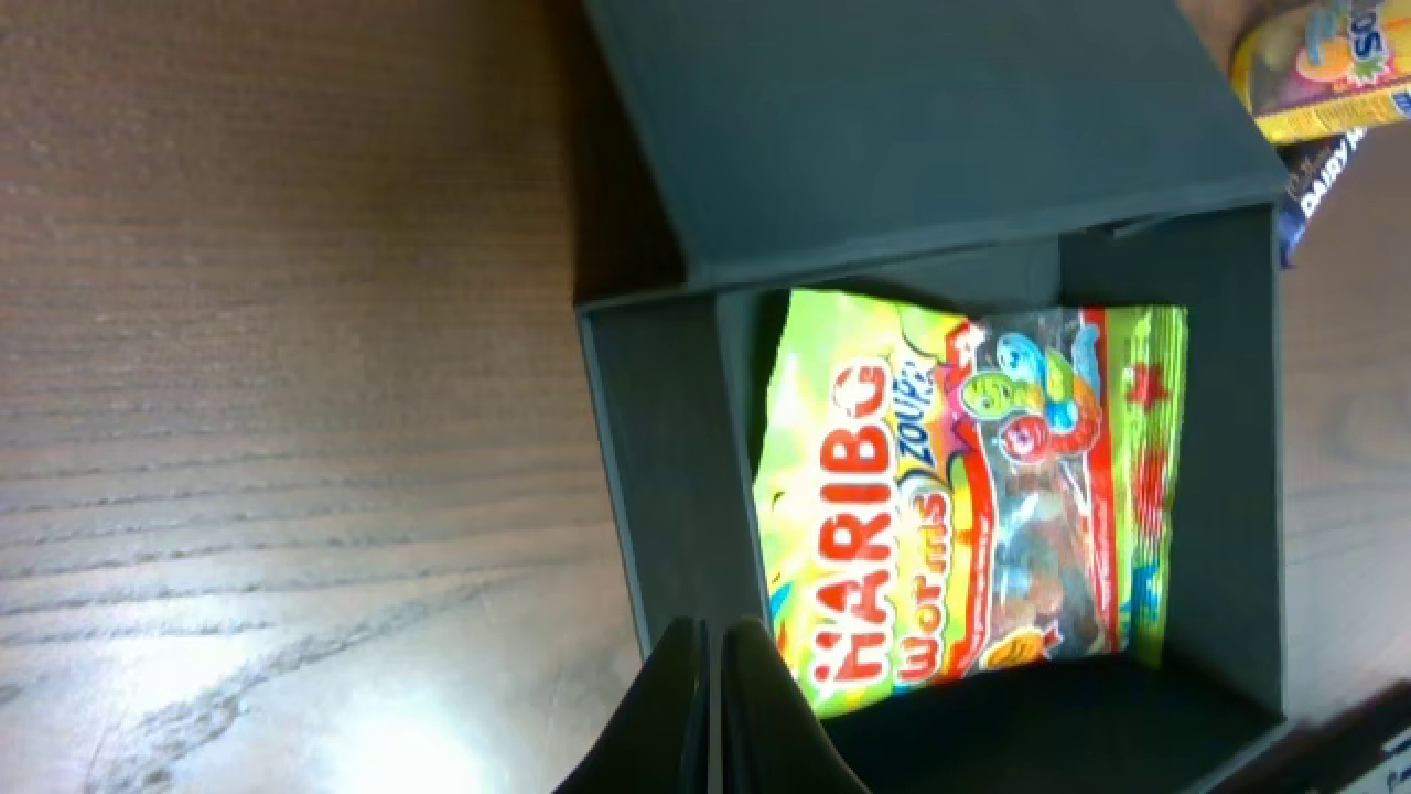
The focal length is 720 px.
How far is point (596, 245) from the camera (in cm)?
20.3
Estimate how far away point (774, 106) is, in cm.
14.9
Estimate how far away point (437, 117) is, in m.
0.18
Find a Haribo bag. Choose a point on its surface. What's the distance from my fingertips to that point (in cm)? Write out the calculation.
Where the fingertips would meet: at (703, 651), depth: about 9.5 cm
Haribo bag: at (966, 475), depth: about 24.2 cm
Ahead = object depth - fingertip depth = 24.2 - 9.5 = 14.7 cm
Right of the fingertips: about 8.8 cm
Down from the fingertips: about -0.7 cm
Straight-line distance = sqrt(ahead^2 + right^2 + down^2) = sqrt(14.7^2 + 8.8^2 + (-0.7)^2) = 17.1 cm
